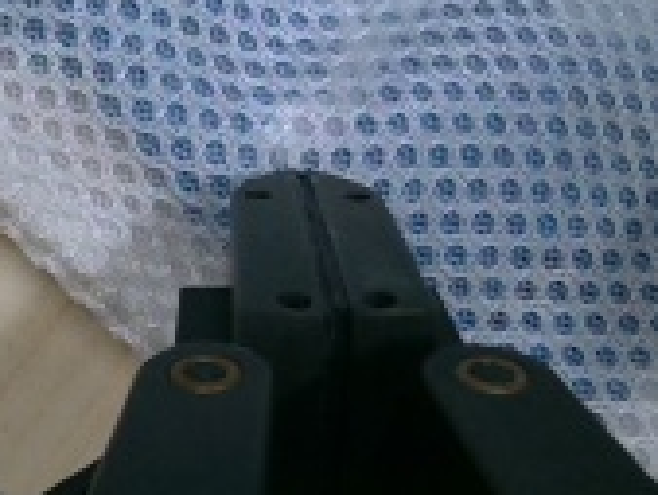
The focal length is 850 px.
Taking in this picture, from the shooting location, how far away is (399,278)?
0.227ft

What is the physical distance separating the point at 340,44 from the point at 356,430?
0.07m

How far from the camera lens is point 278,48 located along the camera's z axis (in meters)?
0.11

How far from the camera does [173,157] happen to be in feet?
0.34

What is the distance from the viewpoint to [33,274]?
0.10m

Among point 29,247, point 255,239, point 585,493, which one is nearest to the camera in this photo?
point 585,493

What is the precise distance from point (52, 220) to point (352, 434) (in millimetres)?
53

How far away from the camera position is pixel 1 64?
0.10 metres

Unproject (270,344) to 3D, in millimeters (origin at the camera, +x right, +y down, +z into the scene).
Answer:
(-5, 7, 63)

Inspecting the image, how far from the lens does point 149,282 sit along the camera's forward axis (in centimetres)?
10.3

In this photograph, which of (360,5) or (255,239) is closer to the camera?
(255,239)

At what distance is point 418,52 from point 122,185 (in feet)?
0.15

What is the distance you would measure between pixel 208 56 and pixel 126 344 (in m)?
0.04

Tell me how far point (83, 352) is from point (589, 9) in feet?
0.28

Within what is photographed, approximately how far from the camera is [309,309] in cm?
6.3

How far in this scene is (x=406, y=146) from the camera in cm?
10.7

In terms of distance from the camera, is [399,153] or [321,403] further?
[399,153]

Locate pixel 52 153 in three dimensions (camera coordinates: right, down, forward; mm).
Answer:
(-34, -12, 101)

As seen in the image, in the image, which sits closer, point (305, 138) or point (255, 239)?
point (255, 239)

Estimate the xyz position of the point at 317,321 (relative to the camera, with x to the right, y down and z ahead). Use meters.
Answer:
(-0.001, 0.005, 0.063)

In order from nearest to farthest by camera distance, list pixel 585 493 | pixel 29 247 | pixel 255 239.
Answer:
pixel 585 493
pixel 255 239
pixel 29 247

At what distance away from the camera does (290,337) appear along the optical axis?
0.206 ft

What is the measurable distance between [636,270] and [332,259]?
57mm
